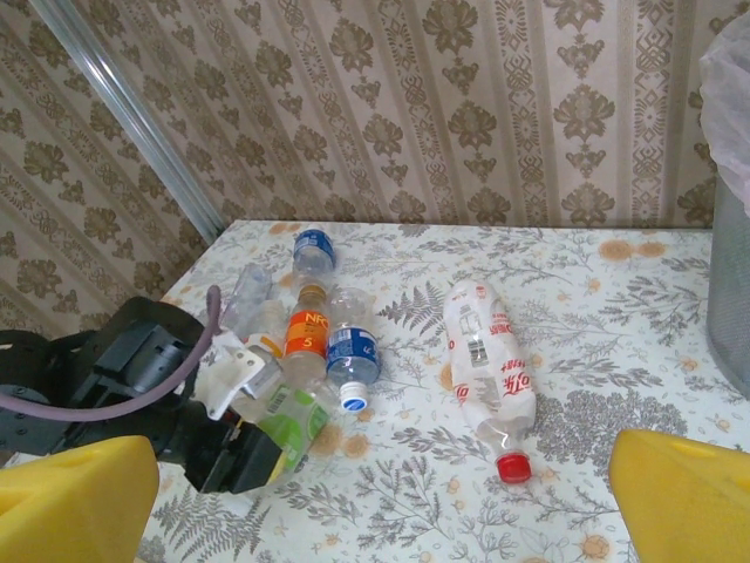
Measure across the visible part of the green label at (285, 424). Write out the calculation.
Physical size ≈ 6.0 cm
Edges: (266, 411), (311, 441)
Size in the image = √((311 - 266)² + (441 - 411)²) = 54 px
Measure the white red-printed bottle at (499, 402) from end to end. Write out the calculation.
Physical size ≈ 22.9 cm
Edges: (455, 284), (528, 477)
Size in the image = √((528 - 455)² + (477 - 284)²) = 206 px
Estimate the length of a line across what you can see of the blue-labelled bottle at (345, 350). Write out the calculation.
Physical size ≈ 6.1 cm
Edges: (327, 350), (377, 350)
Size in the image = 377 - 327 = 50 px
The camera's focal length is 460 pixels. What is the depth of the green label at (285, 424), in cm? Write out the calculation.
Distance = focal length × physical size / size in the image = 460 × 6.0 / 54 = 51.1 cm
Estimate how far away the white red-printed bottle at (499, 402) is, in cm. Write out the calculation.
Distance = focal length × physical size / size in the image = 460 × 22.9 / 206 = 51.1 cm
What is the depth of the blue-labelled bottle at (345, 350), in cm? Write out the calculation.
Distance = focal length × physical size / size in the image = 460 × 6.1 / 50 = 56.1 cm
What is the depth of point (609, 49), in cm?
49.4
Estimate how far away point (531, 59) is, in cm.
53.3
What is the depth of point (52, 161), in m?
0.767
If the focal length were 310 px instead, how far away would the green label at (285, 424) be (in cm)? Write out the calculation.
Distance = focal length × physical size / size in the image = 310 × 6.0 / 54 = 34.4 cm
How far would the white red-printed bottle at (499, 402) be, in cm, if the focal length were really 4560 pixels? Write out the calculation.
Distance = focal length × physical size / size in the image = 4560 × 22.9 / 206 = 506.9 cm
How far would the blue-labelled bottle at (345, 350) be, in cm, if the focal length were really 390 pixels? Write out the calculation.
Distance = focal length × physical size / size in the image = 390 × 6.1 / 50 = 47.6 cm
